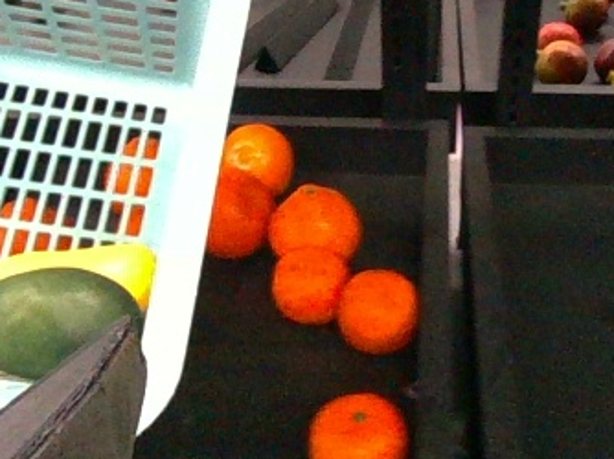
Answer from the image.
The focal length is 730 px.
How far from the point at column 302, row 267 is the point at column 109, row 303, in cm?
18.9 cm
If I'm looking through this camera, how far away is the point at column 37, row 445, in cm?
7.9 cm
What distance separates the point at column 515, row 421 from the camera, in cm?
52.2 cm
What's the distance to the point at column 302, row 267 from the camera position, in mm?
571 mm
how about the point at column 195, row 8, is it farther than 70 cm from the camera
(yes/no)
no
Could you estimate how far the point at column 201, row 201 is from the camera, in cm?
34.1 cm
